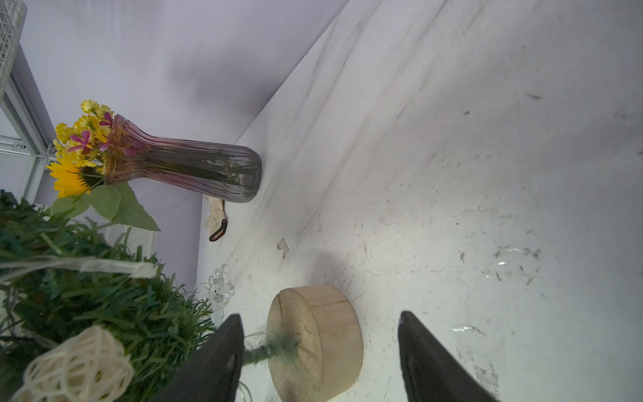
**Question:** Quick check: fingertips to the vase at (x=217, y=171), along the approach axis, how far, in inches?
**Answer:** About 11.7 in.

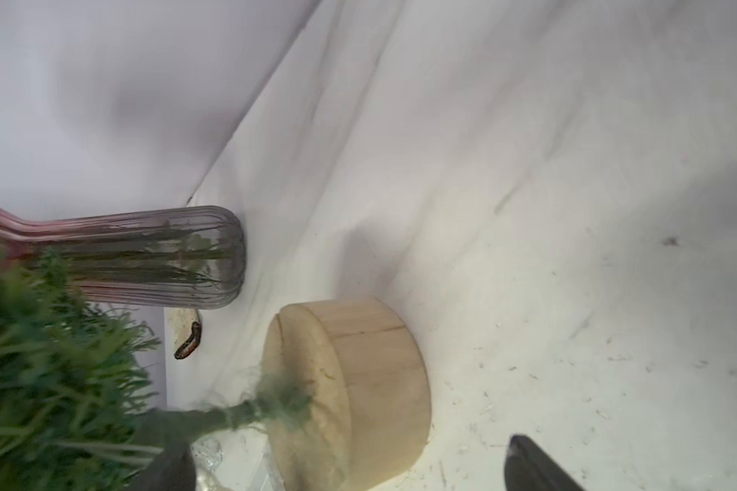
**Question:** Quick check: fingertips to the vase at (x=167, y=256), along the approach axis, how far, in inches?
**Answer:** About 9.5 in.

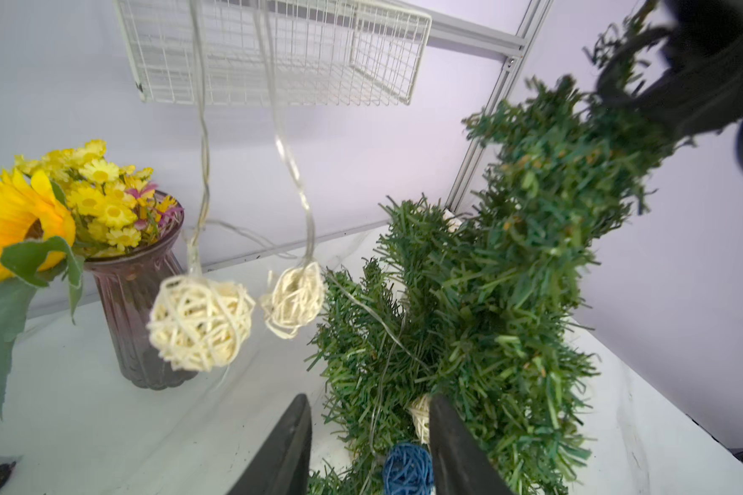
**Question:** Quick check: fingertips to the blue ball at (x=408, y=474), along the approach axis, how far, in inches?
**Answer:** About 1.2 in.

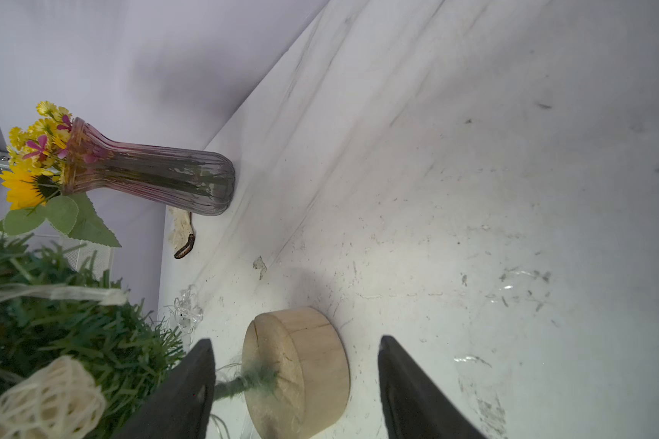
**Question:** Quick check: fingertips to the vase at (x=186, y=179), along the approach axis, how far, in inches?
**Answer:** About 11.9 in.

